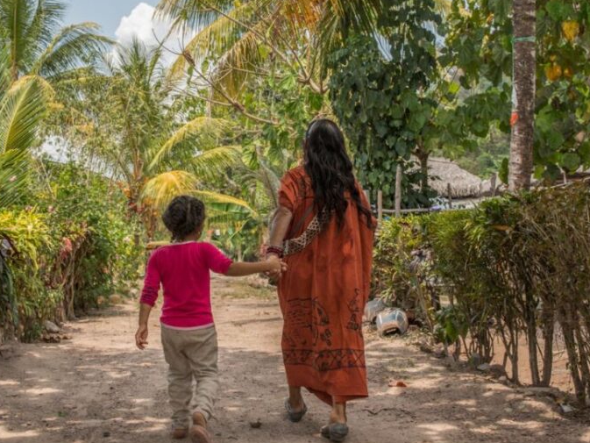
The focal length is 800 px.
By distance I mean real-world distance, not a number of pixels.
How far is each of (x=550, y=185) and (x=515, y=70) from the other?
2260 mm

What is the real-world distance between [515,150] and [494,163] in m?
34.4

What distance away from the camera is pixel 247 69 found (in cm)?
1620

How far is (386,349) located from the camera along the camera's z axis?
809 cm

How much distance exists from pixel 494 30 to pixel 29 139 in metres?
6.21

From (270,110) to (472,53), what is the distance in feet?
27.4

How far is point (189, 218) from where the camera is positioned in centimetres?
443

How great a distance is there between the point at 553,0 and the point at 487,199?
401 centimetres

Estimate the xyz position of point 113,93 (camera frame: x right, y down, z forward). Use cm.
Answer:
(-493, -348, 2146)

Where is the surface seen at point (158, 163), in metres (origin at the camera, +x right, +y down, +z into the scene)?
(-3.72, -1.57, 21.48)

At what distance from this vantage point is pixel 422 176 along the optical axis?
1239 cm

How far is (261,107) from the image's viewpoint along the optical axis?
16.9 meters

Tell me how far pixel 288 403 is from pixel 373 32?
8574mm

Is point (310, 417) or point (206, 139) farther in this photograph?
point (206, 139)

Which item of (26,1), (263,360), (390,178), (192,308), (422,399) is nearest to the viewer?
(192,308)

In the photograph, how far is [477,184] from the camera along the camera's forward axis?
23511 millimetres

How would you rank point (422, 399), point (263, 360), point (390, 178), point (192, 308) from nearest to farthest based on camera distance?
point (192, 308) → point (422, 399) → point (263, 360) → point (390, 178)

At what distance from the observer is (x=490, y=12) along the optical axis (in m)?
9.82

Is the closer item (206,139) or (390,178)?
(390,178)

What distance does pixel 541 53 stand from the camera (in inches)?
404

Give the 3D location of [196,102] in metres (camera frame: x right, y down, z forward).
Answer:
(-2.70, -3.28, 21.81)

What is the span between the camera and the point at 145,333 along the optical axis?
442 centimetres
